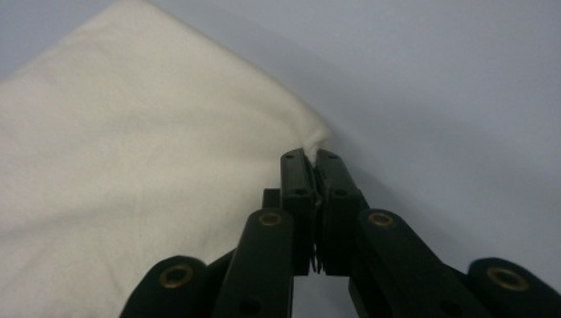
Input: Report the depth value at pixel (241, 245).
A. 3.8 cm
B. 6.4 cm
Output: B.
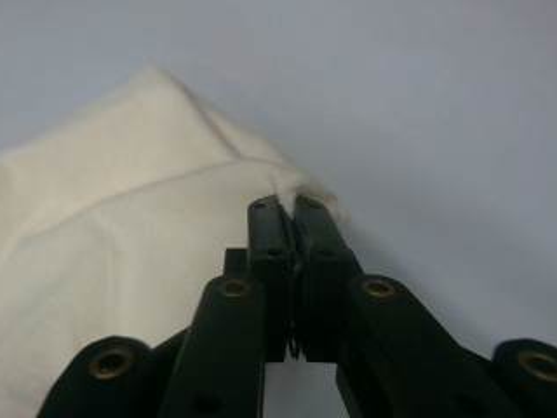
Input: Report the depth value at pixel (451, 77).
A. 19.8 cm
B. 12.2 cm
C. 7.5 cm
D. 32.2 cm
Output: A.
